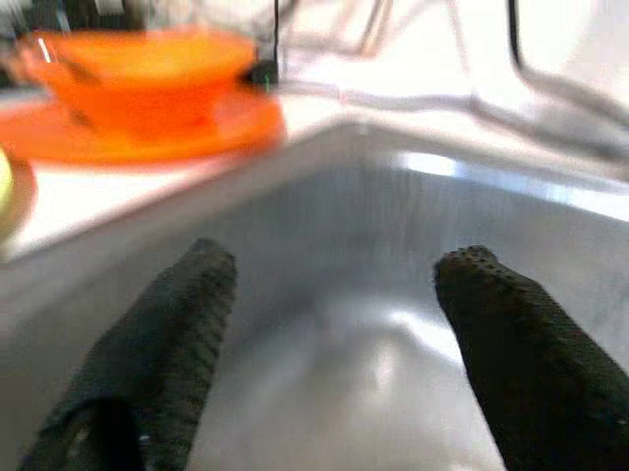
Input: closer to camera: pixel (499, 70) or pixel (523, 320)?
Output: pixel (523, 320)
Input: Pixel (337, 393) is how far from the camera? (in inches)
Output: It's about 12.7 in away.
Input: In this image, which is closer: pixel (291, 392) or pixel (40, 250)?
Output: Pixel (40, 250), I think.
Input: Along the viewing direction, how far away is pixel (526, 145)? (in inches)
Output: Roughly 12.3 in from the viewpoint.
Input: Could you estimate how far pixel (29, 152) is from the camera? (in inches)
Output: I'd say 10.7 in.
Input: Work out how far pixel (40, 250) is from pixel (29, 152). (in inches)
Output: The distance is about 4.8 in.
